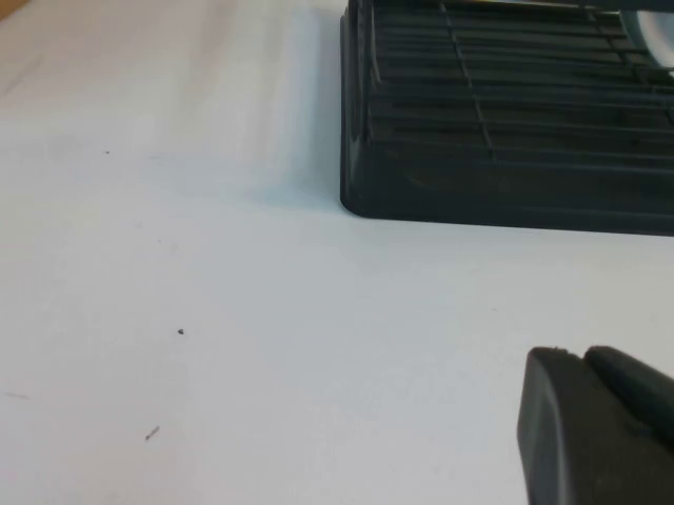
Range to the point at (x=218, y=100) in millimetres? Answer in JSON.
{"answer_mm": 462}

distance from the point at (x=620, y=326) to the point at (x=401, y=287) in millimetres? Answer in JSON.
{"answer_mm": 106}

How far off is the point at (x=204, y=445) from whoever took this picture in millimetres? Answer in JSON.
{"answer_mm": 257}

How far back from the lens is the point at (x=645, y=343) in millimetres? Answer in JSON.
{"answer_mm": 300}

